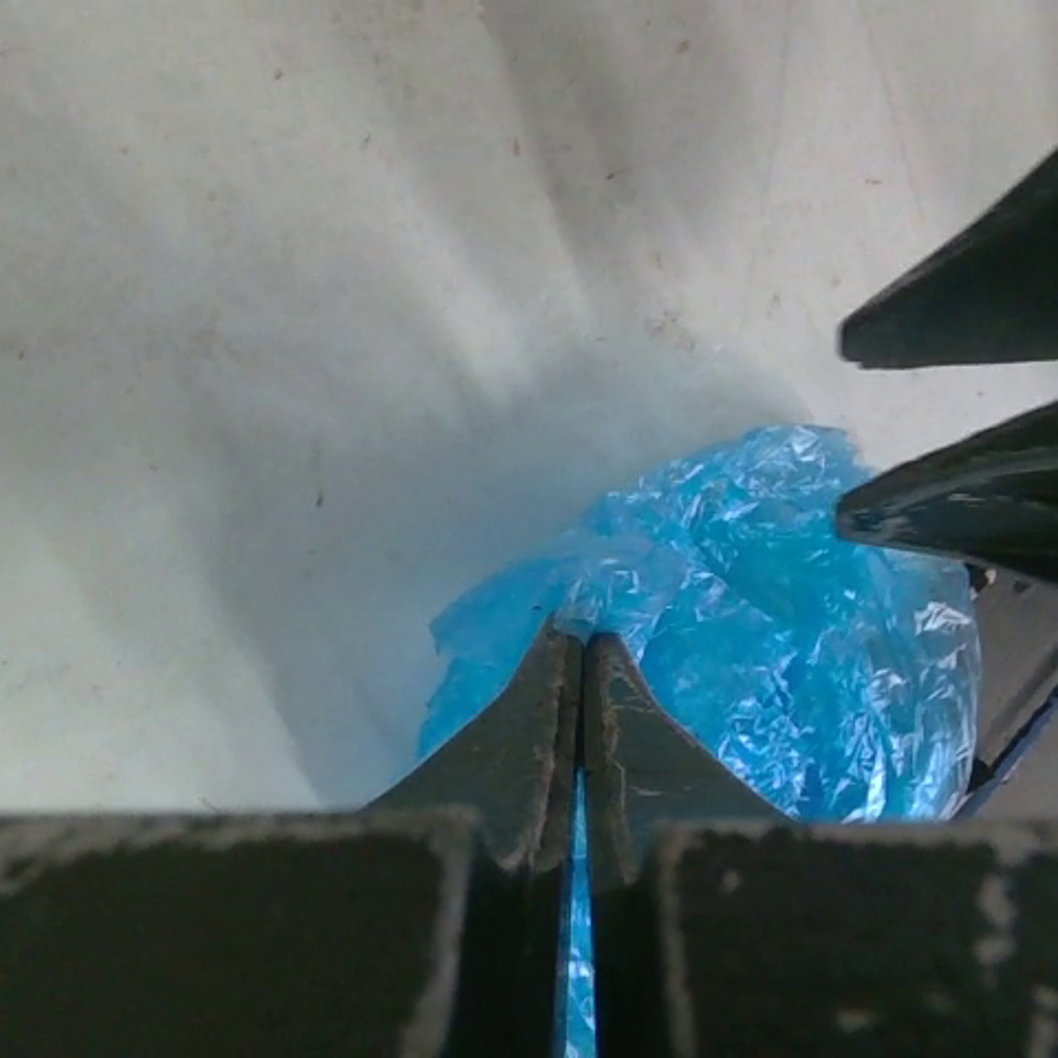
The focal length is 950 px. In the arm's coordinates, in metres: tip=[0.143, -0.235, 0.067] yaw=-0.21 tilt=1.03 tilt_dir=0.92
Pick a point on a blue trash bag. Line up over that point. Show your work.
Blue trash bag: at (801, 640)
Where the gripper would land: (460, 625)
Gap right in the picture ≈ 0.061 m
Gap up in the picture ≈ -0.004 m
Picture right, in the arm's axes = (cos(yaw), sin(yaw)) = (cos(-0.21), sin(-0.21)) = (0.978, -0.208)
Picture up, in the arm's axes = (-sin(yaw), cos(yaw)) = (0.208, 0.978)
Move = gap right × picture right + gap up × picture up = 0.061 × (0.978, -0.208) + (-0.004) × (0.208, 0.978) = (0.059, -0.017) m
Target = tip + move = (0.143, -0.235) + (0.059, -0.017) = (0.202, -0.252) m
Length of the move = √(0.059² + (-0.017)²) = 0.061 m
Already lined up (within 0.02 m)? 0.061 ≥ 0.02, so no
